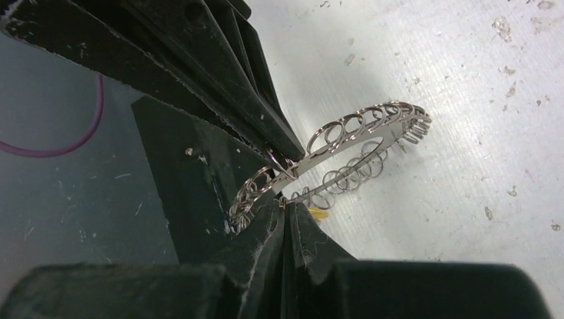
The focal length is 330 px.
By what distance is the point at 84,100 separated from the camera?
0.429 m

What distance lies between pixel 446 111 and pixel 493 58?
5.4 cm

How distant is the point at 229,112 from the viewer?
14.5cm

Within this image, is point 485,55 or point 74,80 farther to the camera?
point 74,80

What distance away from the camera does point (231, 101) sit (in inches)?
5.54

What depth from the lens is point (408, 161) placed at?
11.05 inches

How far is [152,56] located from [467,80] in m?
0.247

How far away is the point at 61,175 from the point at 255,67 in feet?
1.262

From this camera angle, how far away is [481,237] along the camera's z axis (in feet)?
0.840

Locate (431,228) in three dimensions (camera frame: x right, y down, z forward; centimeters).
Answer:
(12.4, 5.7, 27.0)

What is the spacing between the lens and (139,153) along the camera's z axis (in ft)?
1.281

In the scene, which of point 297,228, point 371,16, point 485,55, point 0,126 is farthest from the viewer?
point 0,126

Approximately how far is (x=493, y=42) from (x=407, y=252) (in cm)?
18.5

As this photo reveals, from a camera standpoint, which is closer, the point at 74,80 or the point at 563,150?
the point at 563,150

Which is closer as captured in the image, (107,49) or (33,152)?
(107,49)

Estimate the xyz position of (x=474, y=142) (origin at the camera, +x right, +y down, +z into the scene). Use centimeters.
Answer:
(15.5, -1.4, 26.3)

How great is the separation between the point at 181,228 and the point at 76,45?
274mm

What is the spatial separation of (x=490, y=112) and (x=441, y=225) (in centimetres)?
9.9

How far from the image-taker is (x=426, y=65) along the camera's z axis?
28.1cm

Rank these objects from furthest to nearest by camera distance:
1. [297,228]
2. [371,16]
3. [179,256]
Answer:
[179,256] → [371,16] → [297,228]

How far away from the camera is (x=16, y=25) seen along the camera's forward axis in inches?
4.05

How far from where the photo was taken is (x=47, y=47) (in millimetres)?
111

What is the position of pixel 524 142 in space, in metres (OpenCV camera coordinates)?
(0.187, -0.013, 0.250)
